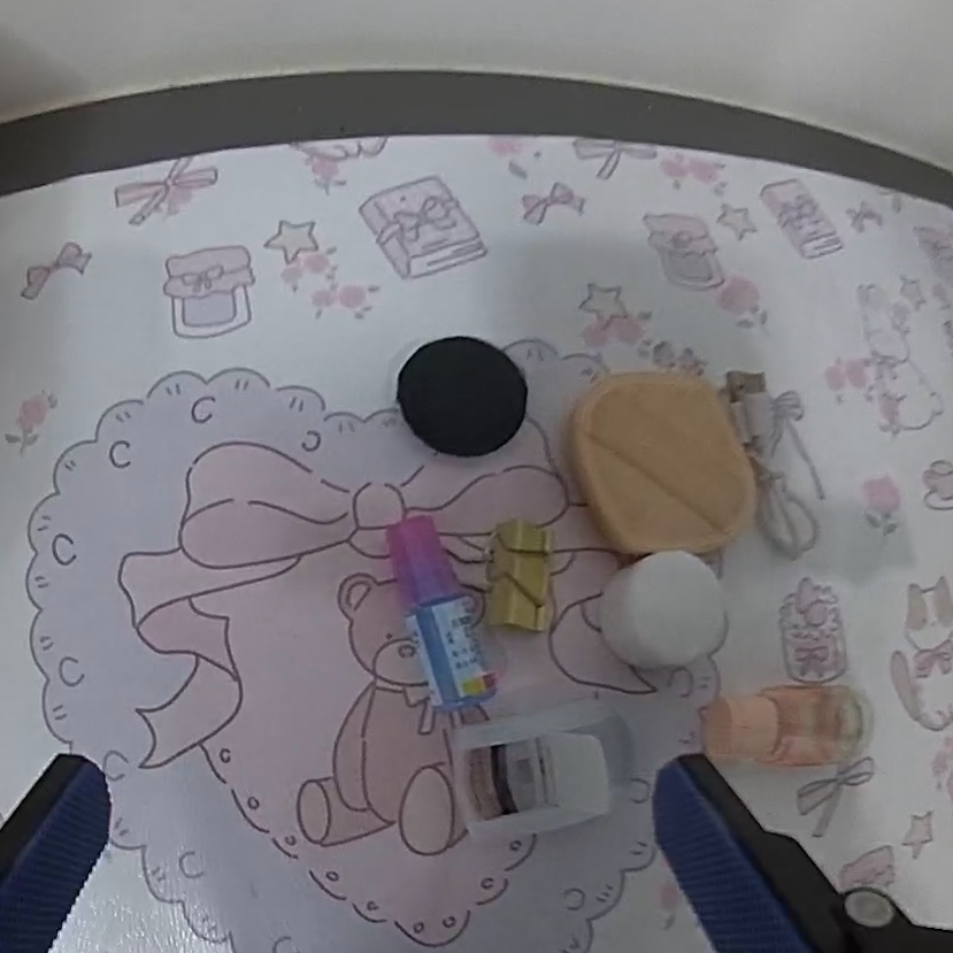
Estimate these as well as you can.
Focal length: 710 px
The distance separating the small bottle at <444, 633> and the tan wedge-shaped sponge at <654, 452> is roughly 3.6in.
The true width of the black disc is 1.6in.
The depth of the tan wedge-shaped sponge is 8.4in.
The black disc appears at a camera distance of 8.7in.
